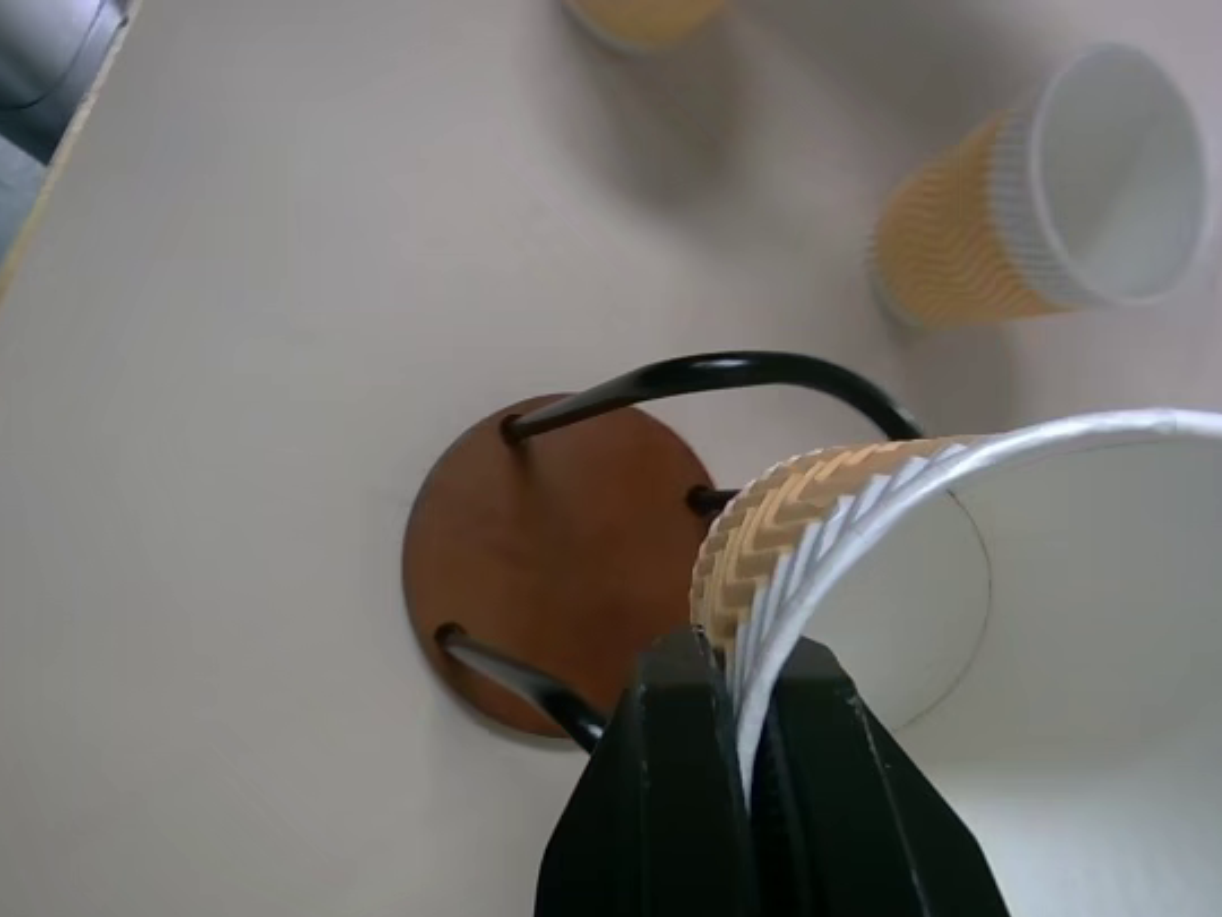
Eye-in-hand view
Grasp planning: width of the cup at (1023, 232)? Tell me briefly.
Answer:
6.4 centimeters, roughly.
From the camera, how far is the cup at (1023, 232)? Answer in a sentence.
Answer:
Its depth is about 25.1 centimeters.
